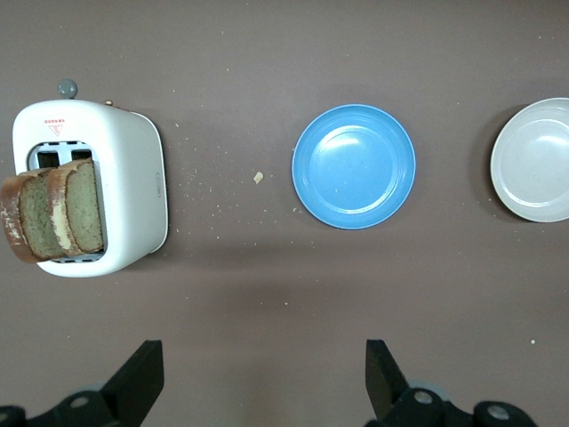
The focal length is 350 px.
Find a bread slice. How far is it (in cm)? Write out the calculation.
Position in the image: (72, 187)
Edges: (68, 162), (79, 254)
Apparent span = sqrt((79 - 68)**2 + (254 - 162)**2) = 93 px
Actual span ~ 10.4 cm
Depth = focal length * actual span / apparent span = 350 * 10.4 / 93 = 39.1 cm
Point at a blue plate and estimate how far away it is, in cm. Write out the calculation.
Position in the image: (354, 153)
Edges: (309, 211), (397, 123)
Apparent span = sqrt((397 - 309)**2 + (211 - 123)**2) = 124 px
Actual span ~ 19.7 cm
Depth = focal length * actual span / apparent span = 350 * 19.7 / 124 = 55.6 cm
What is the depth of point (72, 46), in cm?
54.6
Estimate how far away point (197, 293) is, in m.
0.61
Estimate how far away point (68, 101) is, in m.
0.41
